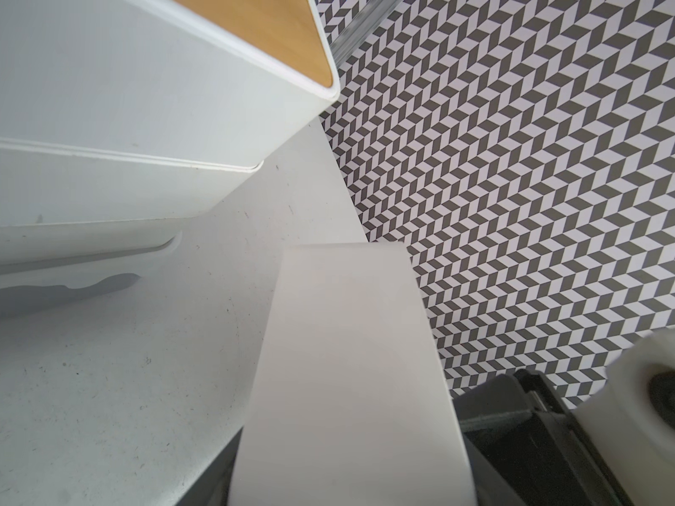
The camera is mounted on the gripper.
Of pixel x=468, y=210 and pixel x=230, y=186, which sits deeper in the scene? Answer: Pixel x=468, y=210
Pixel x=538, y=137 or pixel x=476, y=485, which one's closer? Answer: Pixel x=476, y=485
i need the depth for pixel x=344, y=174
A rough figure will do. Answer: 77 cm
